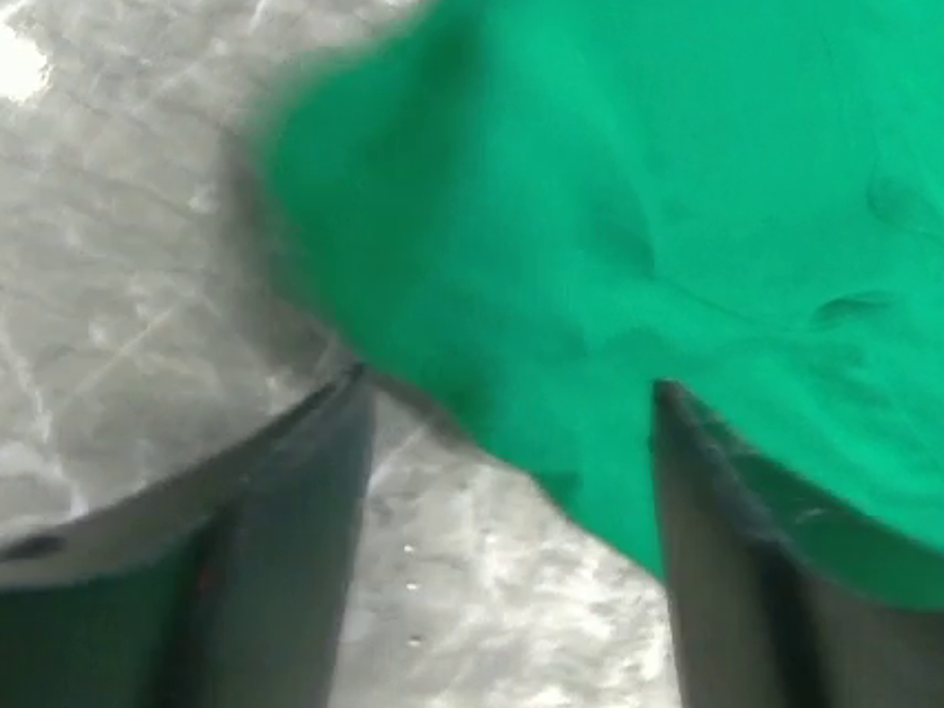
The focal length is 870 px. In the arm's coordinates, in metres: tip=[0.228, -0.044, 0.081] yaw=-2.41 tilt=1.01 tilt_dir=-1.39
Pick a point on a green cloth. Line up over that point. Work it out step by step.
Green cloth: pixel (752, 129)
Spot straight below the gripper: (326, 345)
Offset right in the picture ≈ 0.147 m
Offset up in the picture ≈ 0.062 m
Picture right, in the arm's axes = (cos(yaw), sin(yaw)) = (cos(-2.41), sin(-2.41)) = (-0.744, -0.668)
Picture up, in the arm's axes = (-sin(yaw), cos(yaw)) = (0.668, -0.744)
Move = offset right × picture right + offset up × picture up = 0.147 × (-0.744, -0.668) + 0.062 × (0.668, -0.744) = (-0.068, -0.144) m
Target = tip + move = (0.228, -0.044) + (-0.068, -0.144) = (0.160, -0.188) m
Length of the move = √((-0.068)² + (-0.144)²) = 0.159 m
Lined up already (within 0.02 m)? 0.159 ≥ 0.02, so no
